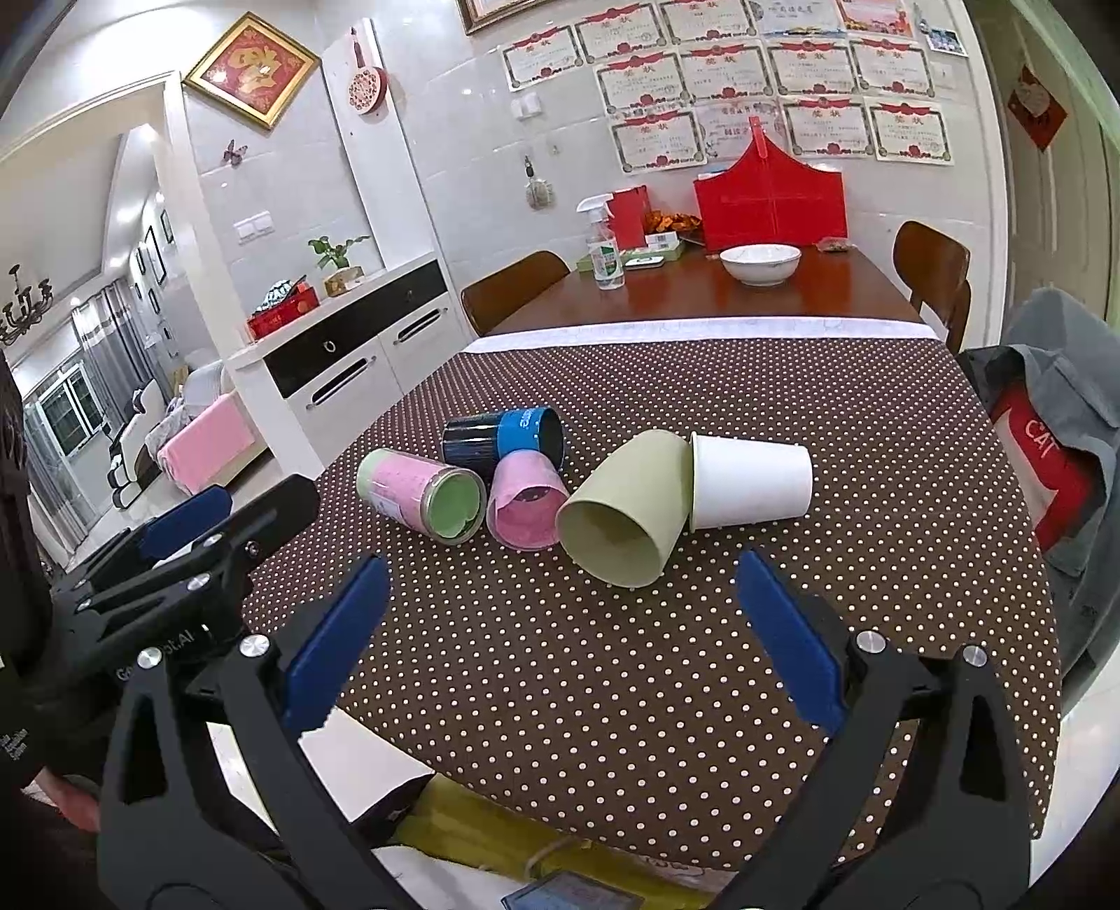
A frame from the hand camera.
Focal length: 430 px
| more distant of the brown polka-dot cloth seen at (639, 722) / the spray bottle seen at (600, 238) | spray bottle |
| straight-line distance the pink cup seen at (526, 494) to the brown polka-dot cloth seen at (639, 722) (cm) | 19.9 |
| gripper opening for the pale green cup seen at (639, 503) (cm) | 7.1 |
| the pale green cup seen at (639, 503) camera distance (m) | 0.258 |
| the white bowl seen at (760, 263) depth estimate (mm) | 693 |
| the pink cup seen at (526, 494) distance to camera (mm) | 350 |
